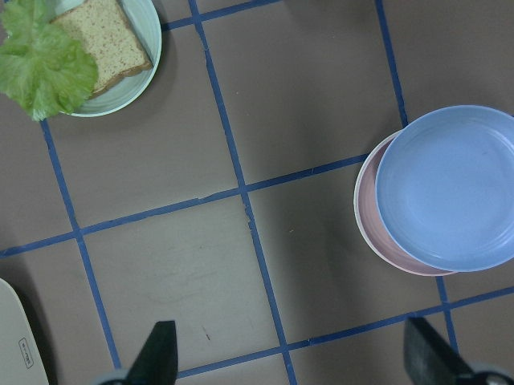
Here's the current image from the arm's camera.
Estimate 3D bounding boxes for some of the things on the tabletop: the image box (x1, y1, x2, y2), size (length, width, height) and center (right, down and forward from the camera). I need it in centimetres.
1. pink bowl: [353, 132, 455, 276]; [20.5, 9.2, 2.9]; [18.3, 3.3, 51.4] cm

